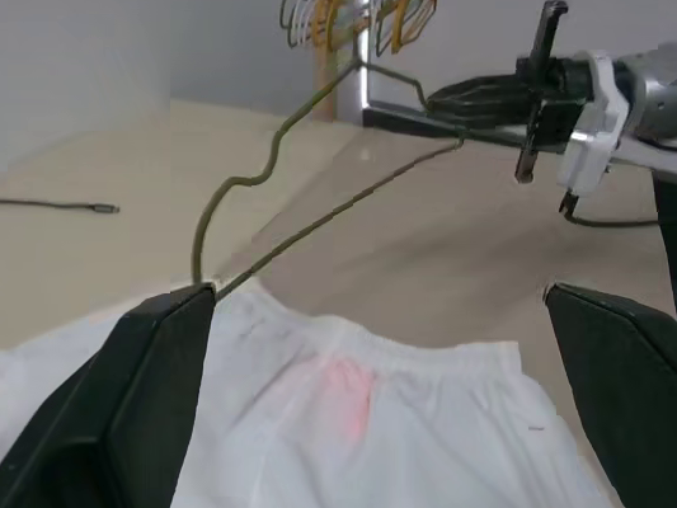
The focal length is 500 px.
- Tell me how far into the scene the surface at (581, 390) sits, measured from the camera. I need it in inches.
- Roughly 3.7 inches from the viewpoint.
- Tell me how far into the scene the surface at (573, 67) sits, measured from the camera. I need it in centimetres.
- Somewhere near 34.3 centimetres.
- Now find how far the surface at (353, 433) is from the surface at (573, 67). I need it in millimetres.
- Roughly 283 millimetres.
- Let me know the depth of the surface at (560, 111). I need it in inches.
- Its depth is about 13.2 inches.
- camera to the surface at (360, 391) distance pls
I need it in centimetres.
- It's 33.1 centimetres away.
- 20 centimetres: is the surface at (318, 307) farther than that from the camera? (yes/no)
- yes
